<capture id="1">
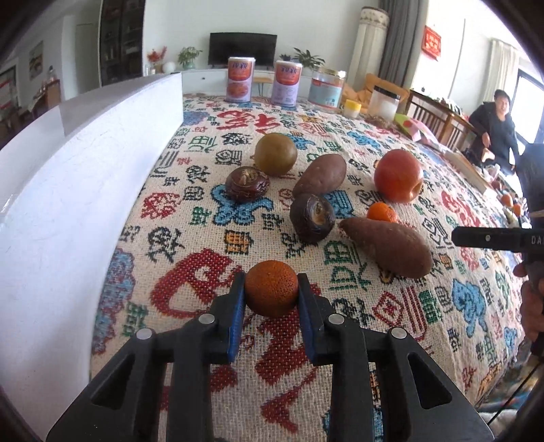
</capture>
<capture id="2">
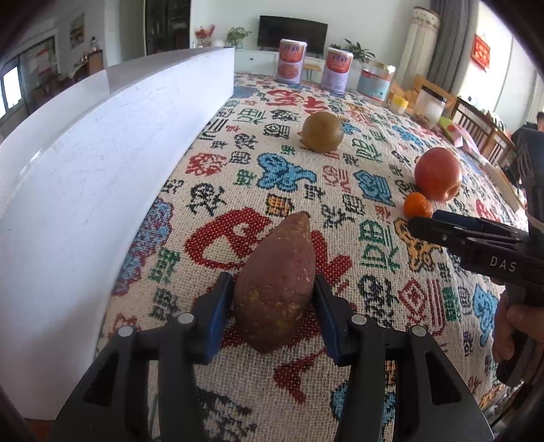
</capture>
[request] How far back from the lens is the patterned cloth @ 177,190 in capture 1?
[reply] About 0.200 meters.
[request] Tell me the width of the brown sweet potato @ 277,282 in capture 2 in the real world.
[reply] About 0.040 meters.
